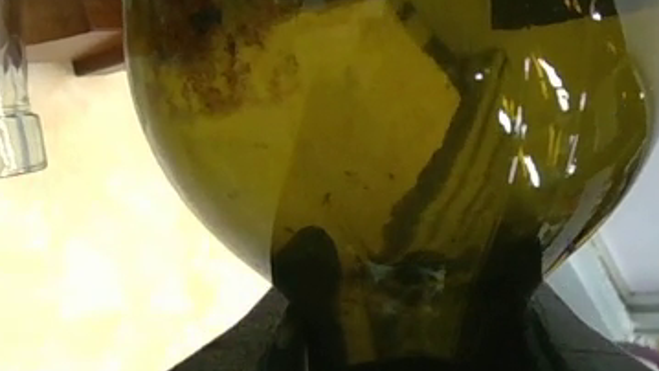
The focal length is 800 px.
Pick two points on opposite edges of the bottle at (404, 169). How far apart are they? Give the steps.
True size ≈ 6.1 cm
Endpoints: (166, 169), (637, 169)
Size in pixels = 637 - 166 = 471 px
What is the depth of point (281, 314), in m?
0.110
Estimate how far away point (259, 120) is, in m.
0.092
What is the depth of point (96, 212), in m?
0.272
